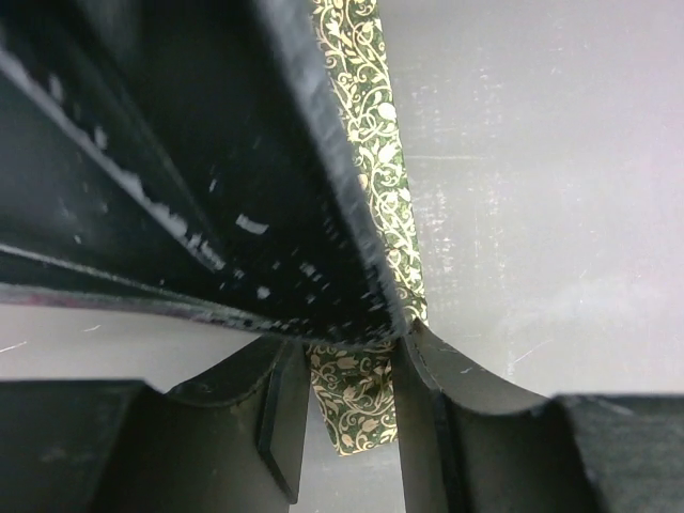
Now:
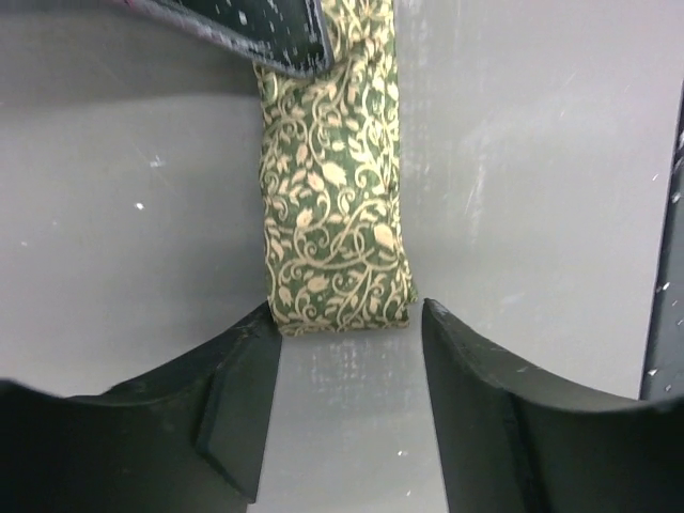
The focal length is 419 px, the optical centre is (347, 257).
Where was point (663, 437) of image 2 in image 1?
on the gripper
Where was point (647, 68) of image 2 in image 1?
[656, 257]
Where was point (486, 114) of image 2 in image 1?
[510, 307]
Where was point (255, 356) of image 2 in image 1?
on the gripper
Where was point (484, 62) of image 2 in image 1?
[504, 264]
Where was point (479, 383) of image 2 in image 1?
on the gripper
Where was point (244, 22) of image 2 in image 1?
moved
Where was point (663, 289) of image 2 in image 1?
out of view
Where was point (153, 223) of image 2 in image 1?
hidden
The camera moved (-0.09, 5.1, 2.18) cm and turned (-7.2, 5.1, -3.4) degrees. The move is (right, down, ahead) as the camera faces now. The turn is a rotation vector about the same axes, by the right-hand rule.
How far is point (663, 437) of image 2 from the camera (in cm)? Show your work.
In image 1: it moves with the camera, so can't triangulate
Depth ≈ 3.8 cm
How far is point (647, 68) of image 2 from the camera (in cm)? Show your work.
In image 1: (656, 257)
Lens distortion: small
Corrected for the turn = (656, 257) rotated by (7.2, -5.1, 3.4) degrees = (604, 222)
Disparity in y = 222 − 68 = 154 px
Pixels from centre = 222 − 257 = -35 px
Depth = (focal length × move down − pixels from centre × move ahead) ÷ disparity = (419 × 5.1 − (-35) × 2.18) ÷ 154 = (2136.9 − (-76.3)) ÷ 154 = 2213.2 ÷ 154 = 14.4 cm
